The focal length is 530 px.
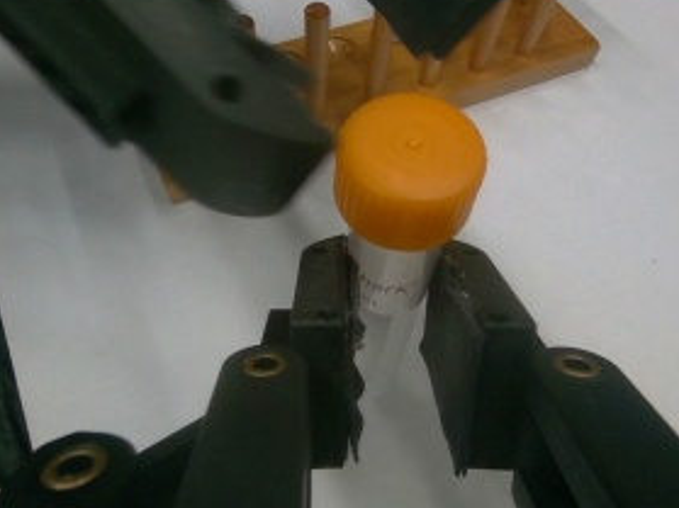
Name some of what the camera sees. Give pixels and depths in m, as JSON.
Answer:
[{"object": "orange-capped tube", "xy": [395, 222], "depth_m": 0.059}]

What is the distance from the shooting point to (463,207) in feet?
0.20

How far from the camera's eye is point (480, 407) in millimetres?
76

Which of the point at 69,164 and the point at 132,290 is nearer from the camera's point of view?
the point at 132,290

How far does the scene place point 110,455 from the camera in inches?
2.29

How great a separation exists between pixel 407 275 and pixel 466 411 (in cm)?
2.2

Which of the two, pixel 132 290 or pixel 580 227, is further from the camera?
pixel 580 227

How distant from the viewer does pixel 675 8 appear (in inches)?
12.89

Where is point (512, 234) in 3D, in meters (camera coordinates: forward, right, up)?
(0.237, 0.077, 0.009)

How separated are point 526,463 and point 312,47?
17.9 cm

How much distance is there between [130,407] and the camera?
0.19 m

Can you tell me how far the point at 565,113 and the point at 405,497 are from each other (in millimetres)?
208

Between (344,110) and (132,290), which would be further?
(344,110)

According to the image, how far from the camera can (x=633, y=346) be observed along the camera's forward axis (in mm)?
212

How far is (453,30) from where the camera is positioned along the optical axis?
90 millimetres

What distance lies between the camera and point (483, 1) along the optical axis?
0.283 feet

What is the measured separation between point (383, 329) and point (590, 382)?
41 millimetres

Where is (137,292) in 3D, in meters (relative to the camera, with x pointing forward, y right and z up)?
(0.216, -0.083, -0.016)
